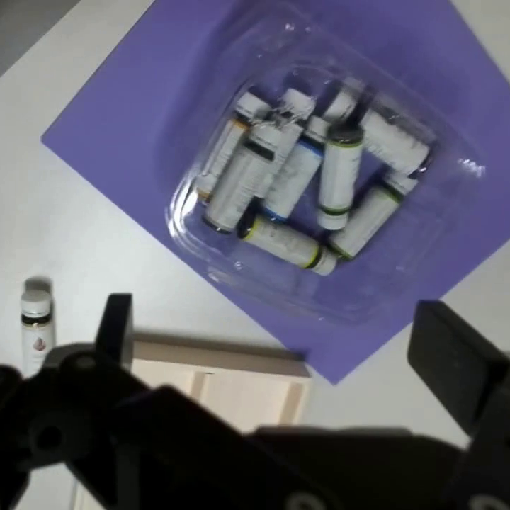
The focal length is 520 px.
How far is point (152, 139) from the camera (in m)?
0.375
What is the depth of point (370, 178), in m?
0.392
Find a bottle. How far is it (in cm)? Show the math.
Location: (251, 108)
Opposite edges: (195, 190), (259, 98)
Size in the image = √((259 − 195)² + (190 − 98)²) = 112 px
Physical size ≈ 7.7 cm
Distance from the camera = focal length × physical size / size in the image = 520 × 7.7 / 112 = 35.8 cm
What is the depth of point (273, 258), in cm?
42.2
